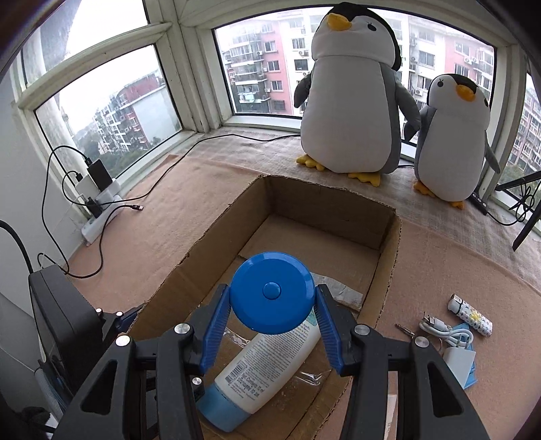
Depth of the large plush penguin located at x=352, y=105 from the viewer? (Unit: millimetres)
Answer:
Roughly 237 millimetres.
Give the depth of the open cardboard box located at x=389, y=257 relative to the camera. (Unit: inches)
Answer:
Roughly 6.6 inches.
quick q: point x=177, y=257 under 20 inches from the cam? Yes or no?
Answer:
Yes.
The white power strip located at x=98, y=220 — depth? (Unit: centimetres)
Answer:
Roughly 32.5 centimetres.
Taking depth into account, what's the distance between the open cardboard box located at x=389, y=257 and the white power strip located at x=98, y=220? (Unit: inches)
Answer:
Roughly 19.6 inches.
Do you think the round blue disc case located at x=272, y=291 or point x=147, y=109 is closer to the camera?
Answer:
The round blue disc case located at x=272, y=291.
